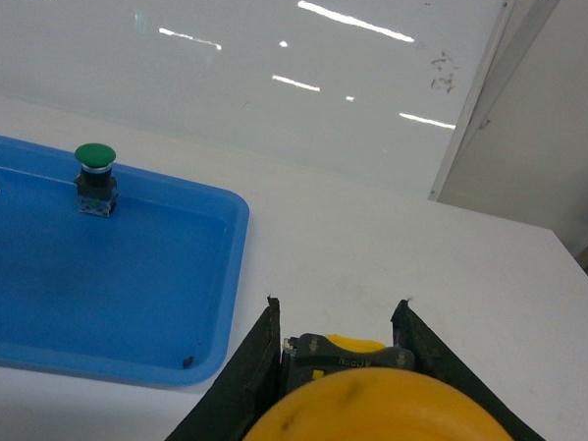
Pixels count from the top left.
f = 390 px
- Between the spot at [25, 109] and the spot at [478, 420], what's the distance (inches)?
- Close to 26.9 in.
- For this image, determine the depth of the spot at [271, 101]. [inches]
- Estimated at 24.6 in.
- Does the camera see the spot at [154, 194] from a shorter distance than the spot at [478, 420]?
- no
- Say the depth of the spot at [376, 249]. [inches]
- Looks like 21.6 in.
- Is the spot at [253, 117] in front of the spot at [579, 353], as seen from the camera?
- no
- What's the distance from my viewpoint to the spot at [25, 109] (inches)?
- It's about 22.5 in away.
